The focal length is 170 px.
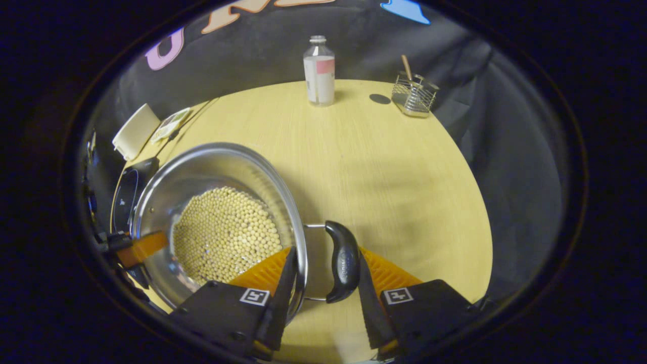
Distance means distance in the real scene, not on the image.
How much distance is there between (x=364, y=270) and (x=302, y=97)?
0.414m

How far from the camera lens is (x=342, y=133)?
0.903 ft

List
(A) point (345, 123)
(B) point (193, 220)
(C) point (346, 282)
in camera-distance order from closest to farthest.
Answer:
(C) point (346, 282)
(B) point (193, 220)
(A) point (345, 123)

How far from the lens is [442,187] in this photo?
216 mm

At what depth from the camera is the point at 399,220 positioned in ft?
0.630

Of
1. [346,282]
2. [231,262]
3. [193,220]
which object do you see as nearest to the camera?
[346,282]

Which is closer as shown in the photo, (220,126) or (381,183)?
(381,183)

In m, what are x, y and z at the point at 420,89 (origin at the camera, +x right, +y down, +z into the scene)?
(0.208, -0.236, 0.243)

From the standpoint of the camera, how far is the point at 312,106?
0.323 meters

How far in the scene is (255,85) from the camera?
393 mm

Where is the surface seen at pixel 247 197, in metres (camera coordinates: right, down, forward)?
(-0.098, 0.017, 0.190)

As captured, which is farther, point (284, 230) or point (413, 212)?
point (413, 212)

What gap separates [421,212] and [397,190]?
5.1 cm

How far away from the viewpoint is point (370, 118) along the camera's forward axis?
0.301 metres

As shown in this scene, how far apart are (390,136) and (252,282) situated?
31.1cm

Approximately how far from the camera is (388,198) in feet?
0.684

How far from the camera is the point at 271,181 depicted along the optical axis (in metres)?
0.140

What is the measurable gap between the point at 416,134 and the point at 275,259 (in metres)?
0.338

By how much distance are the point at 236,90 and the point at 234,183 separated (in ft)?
1.466

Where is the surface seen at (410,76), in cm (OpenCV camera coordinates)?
(20.7, -29.9, 25.8)

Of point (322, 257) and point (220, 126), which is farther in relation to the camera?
point (220, 126)

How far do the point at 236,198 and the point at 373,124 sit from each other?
0.286 metres

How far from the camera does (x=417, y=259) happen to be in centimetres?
16.2
